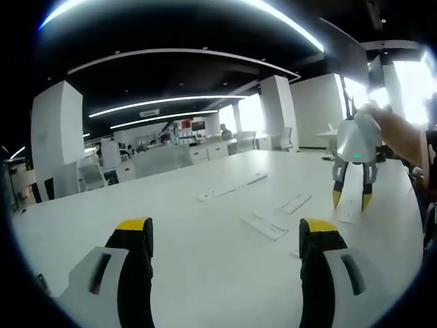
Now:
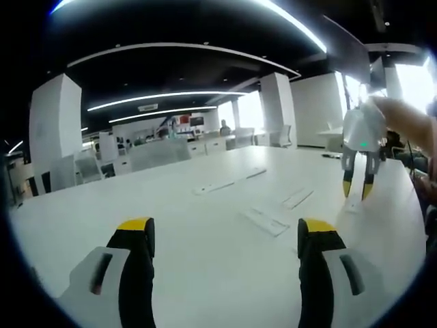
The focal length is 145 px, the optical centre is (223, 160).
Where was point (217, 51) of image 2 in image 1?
[216, 55]
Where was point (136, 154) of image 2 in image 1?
[138, 160]
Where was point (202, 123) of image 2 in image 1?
[203, 127]
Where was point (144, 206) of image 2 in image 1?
[148, 213]
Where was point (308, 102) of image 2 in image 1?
[308, 104]
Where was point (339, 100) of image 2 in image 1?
[339, 100]
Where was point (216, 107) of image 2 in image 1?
[217, 111]
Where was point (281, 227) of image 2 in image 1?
[280, 231]
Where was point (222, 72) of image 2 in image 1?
[222, 76]
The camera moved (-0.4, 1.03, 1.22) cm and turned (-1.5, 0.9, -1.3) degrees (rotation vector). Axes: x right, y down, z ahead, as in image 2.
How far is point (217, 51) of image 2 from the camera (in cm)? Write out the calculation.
Same point in image 1: (216, 55)
Lens distortion: too large to triangulate
Depth by eye ≈ 245.7 cm
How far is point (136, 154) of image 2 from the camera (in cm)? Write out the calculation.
Same point in image 1: (138, 160)
Lens distortion: too large to triangulate
Depth by eye ≈ 90.4 cm
